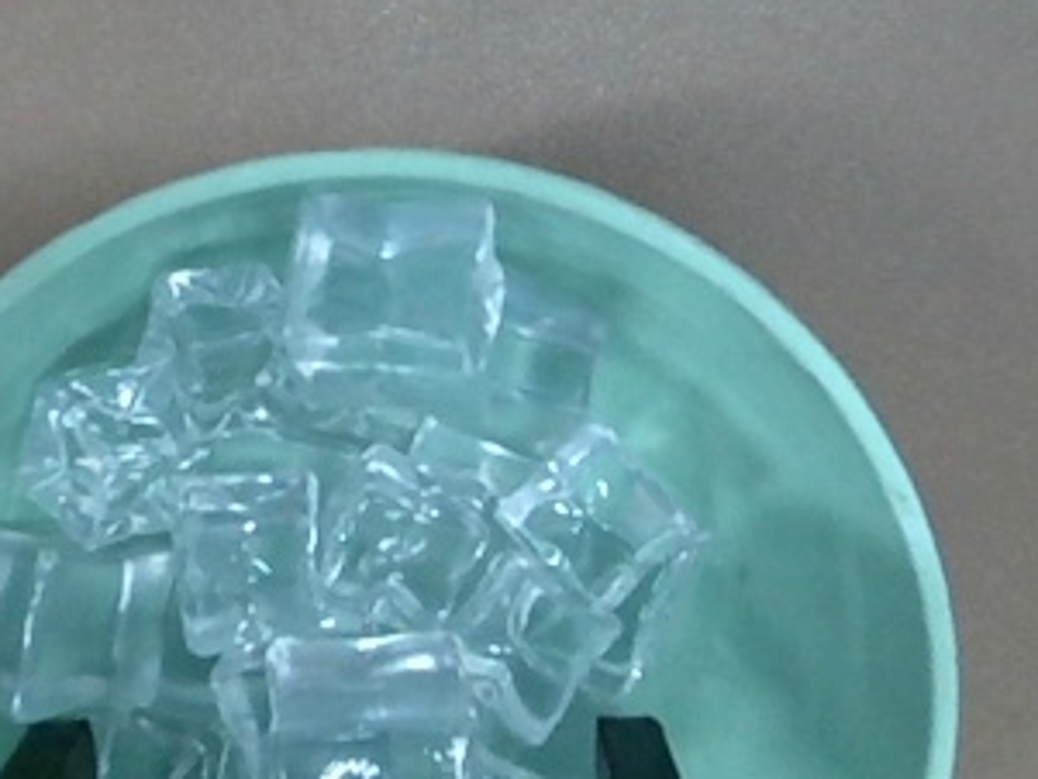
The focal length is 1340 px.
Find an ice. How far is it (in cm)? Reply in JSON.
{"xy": [98, 453], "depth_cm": 17.4}
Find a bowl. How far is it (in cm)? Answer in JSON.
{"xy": [805, 687], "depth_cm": 17.1}
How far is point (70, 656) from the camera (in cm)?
17.8
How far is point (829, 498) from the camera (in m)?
0.162
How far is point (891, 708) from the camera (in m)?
0.160
